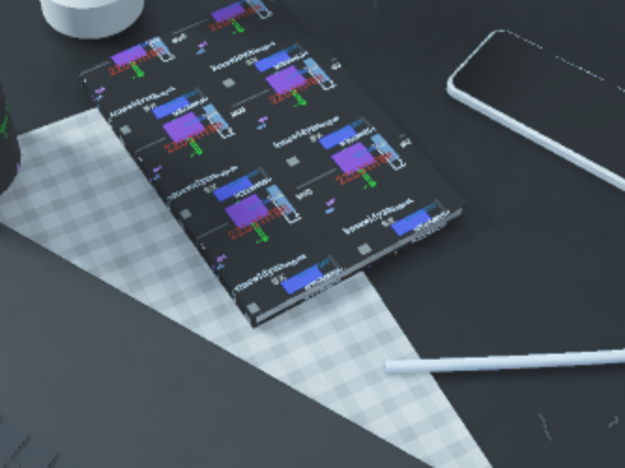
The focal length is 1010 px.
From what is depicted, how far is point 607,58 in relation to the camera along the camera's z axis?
698 millimetres

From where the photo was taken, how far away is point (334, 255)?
578 mm

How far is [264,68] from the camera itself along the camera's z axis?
659 millimetres

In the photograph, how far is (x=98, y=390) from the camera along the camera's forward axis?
522 millimetres

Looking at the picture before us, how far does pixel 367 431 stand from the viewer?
51.8 cm

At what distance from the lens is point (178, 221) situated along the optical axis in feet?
1.963

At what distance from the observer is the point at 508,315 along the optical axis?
0.578 m

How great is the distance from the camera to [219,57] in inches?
26.11

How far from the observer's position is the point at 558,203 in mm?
626

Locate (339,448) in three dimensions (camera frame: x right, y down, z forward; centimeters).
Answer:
(1.4, 10.9, 51.1)
